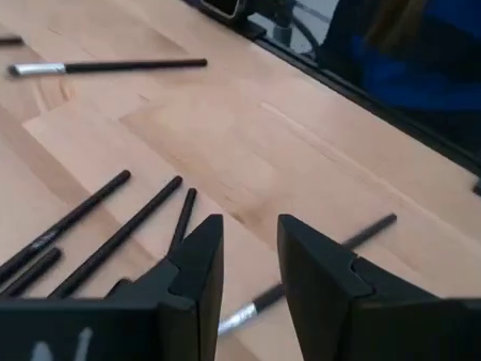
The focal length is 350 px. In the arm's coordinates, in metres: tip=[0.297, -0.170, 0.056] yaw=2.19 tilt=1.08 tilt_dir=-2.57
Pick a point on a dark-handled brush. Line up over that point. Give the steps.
Dark-handled brush: pixel (369, 230)
Where the gripper would land: (228, 308)
Offset right in the image ≈ 0.080 m
Offset up in the image ≈ 0.047 m
Image right, in the arm's axes = (cos(yaw), sin(yaw)) = (cos(2.19), sin(2.19)) = (-0.580, 0.814)
Image up, in the arm's axes = (-sin(yaw), cos(yaw)) = (-0.814, -0.580)
Move = offset right · image right + offset up · image up = 0.080 · (-0.580, 0.814) + 0.047 · (-0.814, -0.580) = (-0.085, 0.038) m
New position = tip + move = (0.297, -0.170) + (-0.085, 0.038) = (0.212, -0.132) m
Length of the move = √((-0.085)² + 0.038²) = 0.093 m
Lined up before the move (within 0.02 m)? 0.093 ≥ 0.02, so no
